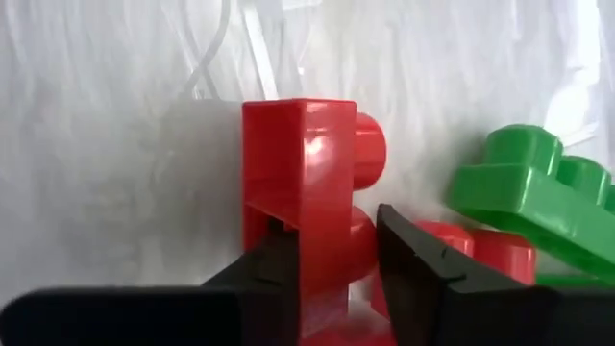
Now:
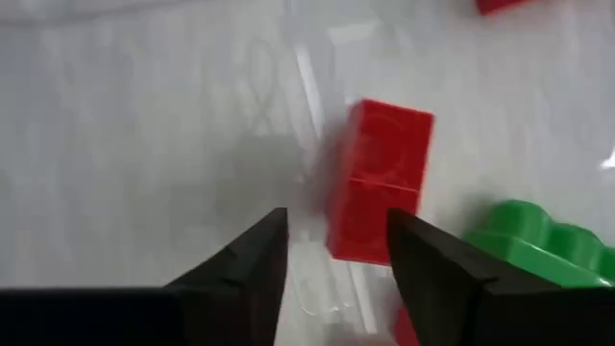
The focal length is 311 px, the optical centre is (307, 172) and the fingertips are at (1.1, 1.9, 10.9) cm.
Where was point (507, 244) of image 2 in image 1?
[521, 173]
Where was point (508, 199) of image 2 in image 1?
[508, 124]
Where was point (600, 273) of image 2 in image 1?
[605, 209]
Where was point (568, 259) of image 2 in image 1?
[578, 190]
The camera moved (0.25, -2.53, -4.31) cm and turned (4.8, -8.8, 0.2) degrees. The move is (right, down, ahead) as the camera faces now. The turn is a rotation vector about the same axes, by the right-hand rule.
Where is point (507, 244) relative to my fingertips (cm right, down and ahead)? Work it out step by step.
In image 1: (521, 173)
Lens distortion: small
Corrected for the turn = (521, 173) rotated by (-4.8, 8.8, -0.2) degrees = (602, 200)
Disparity in x = 602 - 507 = 95 px
Pixels from centre = 602 - 307 = 295 px
Depth = (focal length * move right - pixels from centre * move ahead) / disparity = (311 * 0.25 - 295 * (-4.31)) / 95 = (77.75 - (-1271.45)) / 95 = 1349.2 / 95 = 14.2 cm
Right of the camera ≈ 9.3 cm
Down from the camera ≈ 3.3 cm
Offset = (right, down, depth) - fingertips = (9.3, 3.3, 14.2) - (1.1, 1.9, 10.9) = (8.2, 1.4, 3.3) cm
Is that point where the fingertips would close? no
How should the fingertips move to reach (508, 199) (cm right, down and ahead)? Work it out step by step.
In image 1: (508, 124)
Lens distortion: small
Corrected for the turn = (508, 124) rotated by (-4.8, 8.8, -0.2) degrees = (581, 145)
Disparity in x = 581 - 508 = 73 px
Pixels from centre = 581 - 307 = 274 px
Depth = (focal length * move right - pixels from centre * move ahead) / disparity = (311 * 0.25 - 274 * (-4.31)) / 73 = (77.75 - (-1180.94)) / 73 = 1258.69 / 73 = 17.2 cm
Right of the camera = (x - centre x) * depth / focal length = (508 - 307) * 17.2 / 311 = 11.1 cm
Down from the camera = (y - centre y) * depth / focal length = (199 - 172) * 17.2 / 311 = 1.5 cm
Offset = (right, down, depth) - fingertips = (11.1, 1.5, 17.2) - (1.1, 1.9, 10.9) = (10.0, -0.4, 6.3) cm
Is that point where the fingertips would close? no
